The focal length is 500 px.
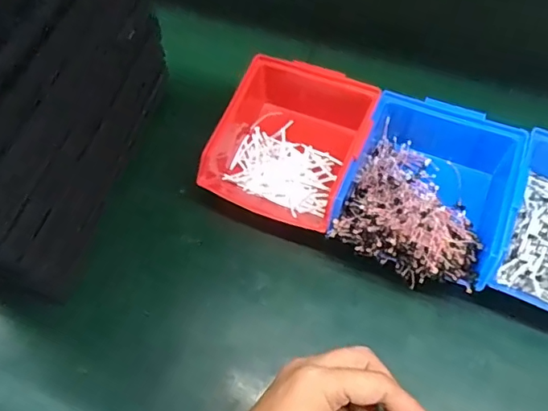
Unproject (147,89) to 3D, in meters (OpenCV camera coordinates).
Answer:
(-0.115, -0.106, 0.448)

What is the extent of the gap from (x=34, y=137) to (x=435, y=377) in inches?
12.79

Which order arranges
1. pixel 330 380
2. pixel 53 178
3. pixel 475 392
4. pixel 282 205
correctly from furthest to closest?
pixel 282 205 → pixel 475 392 → pixel 53 178 → pixel 330 380

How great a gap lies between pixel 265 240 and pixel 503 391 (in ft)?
0.684

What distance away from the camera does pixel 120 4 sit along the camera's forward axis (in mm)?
349

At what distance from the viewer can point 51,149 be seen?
32.5 centimetres

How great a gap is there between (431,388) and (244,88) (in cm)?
28.1

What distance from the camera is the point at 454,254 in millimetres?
381

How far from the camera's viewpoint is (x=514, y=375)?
0.385 meters

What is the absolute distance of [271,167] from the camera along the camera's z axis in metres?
0.465

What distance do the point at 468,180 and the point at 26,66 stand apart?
36.7cm

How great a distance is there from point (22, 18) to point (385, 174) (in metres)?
0.301

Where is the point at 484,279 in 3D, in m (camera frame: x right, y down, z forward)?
(0.150, 0.053, 0.369)

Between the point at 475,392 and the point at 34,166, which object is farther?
the point at 475,392

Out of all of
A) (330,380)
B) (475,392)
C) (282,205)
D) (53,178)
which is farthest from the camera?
(282,205)

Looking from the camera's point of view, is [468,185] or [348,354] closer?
[348,354]

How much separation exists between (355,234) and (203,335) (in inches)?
5.76

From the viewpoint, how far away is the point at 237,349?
0.403 meters

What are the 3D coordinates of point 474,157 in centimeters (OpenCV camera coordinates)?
(17.5, -4.3, 44.5)

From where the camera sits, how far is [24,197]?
1.022 feet

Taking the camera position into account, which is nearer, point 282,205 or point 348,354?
point 348,354

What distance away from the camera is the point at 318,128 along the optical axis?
0.485 m

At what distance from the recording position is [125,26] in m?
0.371
